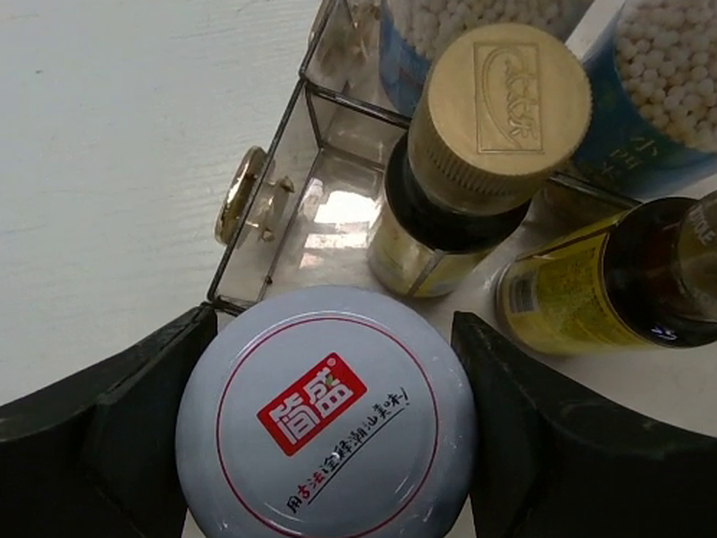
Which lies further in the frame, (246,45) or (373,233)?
(246,45)

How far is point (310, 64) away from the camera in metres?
0.185

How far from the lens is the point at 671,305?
0.394 feet

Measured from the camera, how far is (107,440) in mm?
86

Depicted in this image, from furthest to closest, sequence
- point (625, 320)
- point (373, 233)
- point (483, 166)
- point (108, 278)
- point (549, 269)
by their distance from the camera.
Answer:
point (108, 278) → point (373, 233) → point (549, 269) → point (625, 320) → point (483, 166)

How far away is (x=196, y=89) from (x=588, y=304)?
0.195 metres

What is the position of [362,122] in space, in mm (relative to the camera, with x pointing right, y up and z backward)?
(1, 55, -211)

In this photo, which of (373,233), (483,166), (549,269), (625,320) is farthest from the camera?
(373,233)

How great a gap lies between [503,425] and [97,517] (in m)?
0.064

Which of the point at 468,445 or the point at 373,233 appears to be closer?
the point at 468,445

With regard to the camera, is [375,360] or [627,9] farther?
[627,9]

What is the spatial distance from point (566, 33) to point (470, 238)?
62 mm

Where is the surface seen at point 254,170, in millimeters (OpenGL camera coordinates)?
(-38, 36, -207)

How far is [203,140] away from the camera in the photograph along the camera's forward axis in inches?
10.00

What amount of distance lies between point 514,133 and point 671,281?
52 millimetres

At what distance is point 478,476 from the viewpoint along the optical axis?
0.112m

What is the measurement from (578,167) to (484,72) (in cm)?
11.9

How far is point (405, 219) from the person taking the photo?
135mm

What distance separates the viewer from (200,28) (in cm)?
26.1

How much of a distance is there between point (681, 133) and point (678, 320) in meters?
0.056

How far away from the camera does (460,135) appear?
9.0 centimetres

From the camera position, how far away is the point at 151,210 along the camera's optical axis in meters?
0.250

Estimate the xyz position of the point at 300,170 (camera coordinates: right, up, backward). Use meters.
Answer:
(-0.024, 0.040, -0.230)
